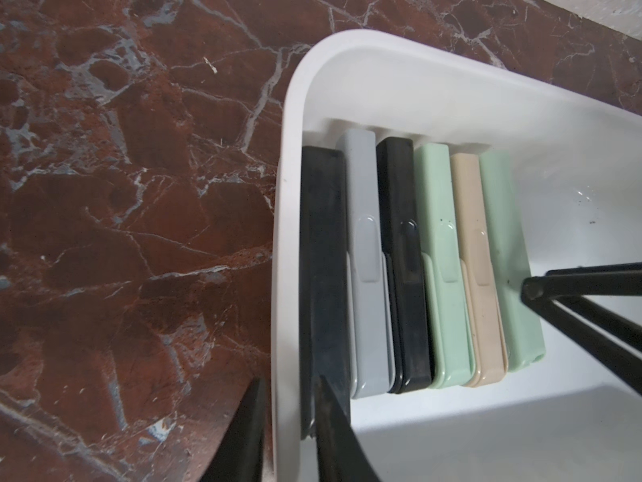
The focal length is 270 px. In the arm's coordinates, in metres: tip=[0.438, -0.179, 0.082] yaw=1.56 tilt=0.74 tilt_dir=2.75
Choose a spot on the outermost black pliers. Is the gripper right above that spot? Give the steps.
Outermost black pliers: at (322, 271)
Going straight down, the gripper lands at: (289, 392)
Offset right in the image ≈ 0.027 m
Offset up in the image ≈ 0.042 m
Image right, in the arm's axes = (cos(yaw), sin(yaw)) = (cos(1.56), sin(1.56)) = (0.011, 1.000)
Image up, in the arm's axes = (-sin(yaw), cos(yaw)) = (-1.000, 0.011)
Move = offset right × image right + offset up × image up = 0.027 × (0.011, 1.000) + 0.042 × (-1.000, 0.011) = (-0.042, 0.027) m
Target = tip + move = (0.438, -0.179) + (-0.042, 0.027) = (0.396, -0.152) m
Length of the move = √((-0.042)² + 0.027²) = 0.050 m
Lined up (within 0.02 m)? 0.050 ≥ 0.02, so no
